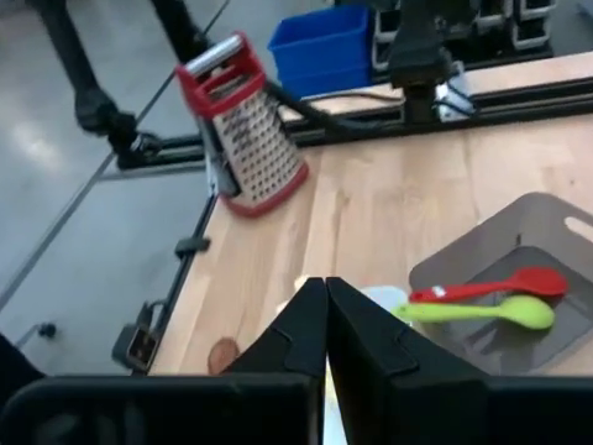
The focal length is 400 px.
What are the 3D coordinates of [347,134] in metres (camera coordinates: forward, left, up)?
(0.740, -0.093, 0.162)

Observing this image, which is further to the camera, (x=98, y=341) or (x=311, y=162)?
(x=98, y=341)

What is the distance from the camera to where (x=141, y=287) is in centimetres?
184.0

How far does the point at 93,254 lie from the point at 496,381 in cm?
236.0

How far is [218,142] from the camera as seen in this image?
1.943 ft

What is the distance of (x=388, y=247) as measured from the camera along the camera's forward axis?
0.557 m

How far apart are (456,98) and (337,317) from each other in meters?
0.715

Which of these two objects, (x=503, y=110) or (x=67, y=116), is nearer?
(x=503, y=110)

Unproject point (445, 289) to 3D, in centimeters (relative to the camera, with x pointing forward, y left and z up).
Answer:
(39.8, -14.6, -6.6)

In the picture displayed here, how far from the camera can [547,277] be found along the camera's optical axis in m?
0.449

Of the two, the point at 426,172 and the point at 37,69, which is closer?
the point at 426,172

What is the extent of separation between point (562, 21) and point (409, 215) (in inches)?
105.09

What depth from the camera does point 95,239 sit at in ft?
7.197

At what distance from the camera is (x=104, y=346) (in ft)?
5.403

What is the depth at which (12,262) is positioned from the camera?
88.05 inches

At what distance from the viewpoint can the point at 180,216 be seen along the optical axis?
7.034 feet

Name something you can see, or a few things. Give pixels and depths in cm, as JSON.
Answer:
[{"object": "red spoon", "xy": [491, 287], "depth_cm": 41.5}]

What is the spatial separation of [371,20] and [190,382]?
257.9 cm
